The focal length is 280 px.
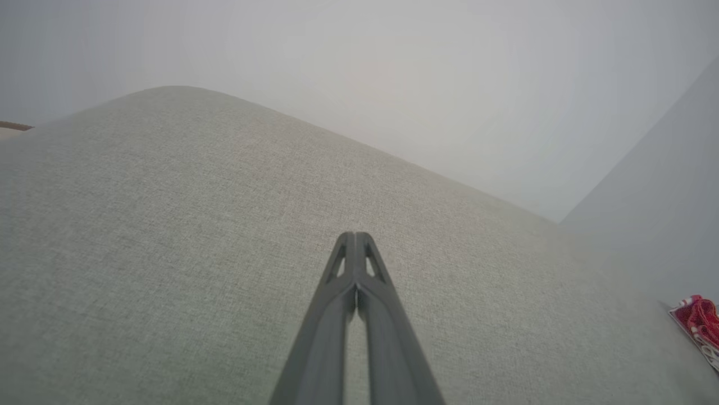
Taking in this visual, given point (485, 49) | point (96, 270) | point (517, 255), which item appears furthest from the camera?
point (485, 49)

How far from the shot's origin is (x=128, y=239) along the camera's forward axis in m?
0.19

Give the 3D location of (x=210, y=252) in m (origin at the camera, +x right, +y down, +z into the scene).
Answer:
(-0.112, 0.046, 0.207)

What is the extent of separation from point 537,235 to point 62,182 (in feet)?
1.84

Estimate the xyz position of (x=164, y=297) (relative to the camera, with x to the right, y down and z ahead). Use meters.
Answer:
(-0.124, 0.068, 0.173)

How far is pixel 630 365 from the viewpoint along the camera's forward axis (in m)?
0.27

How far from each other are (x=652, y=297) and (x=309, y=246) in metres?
0.56

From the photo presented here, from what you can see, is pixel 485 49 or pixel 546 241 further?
pixel 485 49

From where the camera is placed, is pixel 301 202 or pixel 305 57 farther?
pixel 305 57

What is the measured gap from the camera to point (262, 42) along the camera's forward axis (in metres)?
0.60

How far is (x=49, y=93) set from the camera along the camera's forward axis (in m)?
0.71

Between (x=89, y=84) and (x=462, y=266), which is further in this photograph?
(x=89, y=84)

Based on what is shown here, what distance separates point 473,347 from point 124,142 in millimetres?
388

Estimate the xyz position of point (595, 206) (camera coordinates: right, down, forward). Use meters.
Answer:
(0.650, 0.043, 0.740)

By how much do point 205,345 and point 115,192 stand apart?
15.5 centimetres

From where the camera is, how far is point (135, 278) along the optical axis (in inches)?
6.91

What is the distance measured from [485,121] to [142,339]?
27.44 inches

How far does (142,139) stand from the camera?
294 mm

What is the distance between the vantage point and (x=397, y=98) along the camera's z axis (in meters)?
0.64

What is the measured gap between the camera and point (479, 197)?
463 mm

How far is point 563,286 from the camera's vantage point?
1.079 ft

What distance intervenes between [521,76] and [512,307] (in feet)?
1.71

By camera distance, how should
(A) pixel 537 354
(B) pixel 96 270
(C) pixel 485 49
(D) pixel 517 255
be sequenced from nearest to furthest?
(B) pixel 96 270 → (A) pixel 537 354 → (D) pixel 517 255 → (C) pixel 485 49
